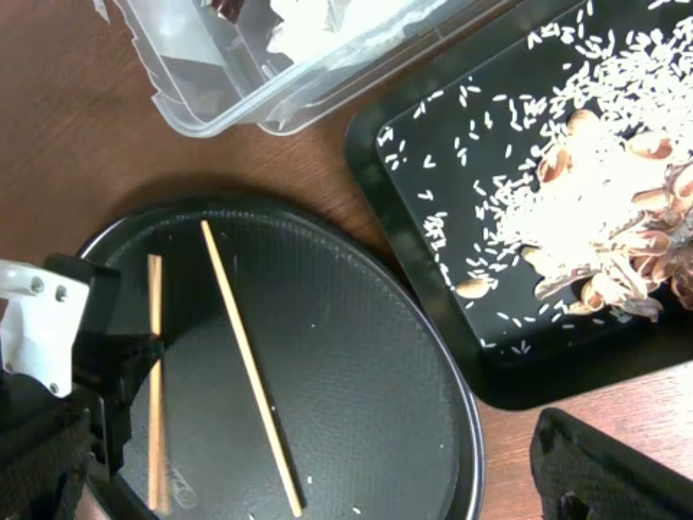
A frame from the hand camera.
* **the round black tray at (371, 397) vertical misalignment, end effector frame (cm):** down 15
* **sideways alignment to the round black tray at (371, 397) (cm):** right 4
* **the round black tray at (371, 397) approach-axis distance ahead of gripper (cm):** 18
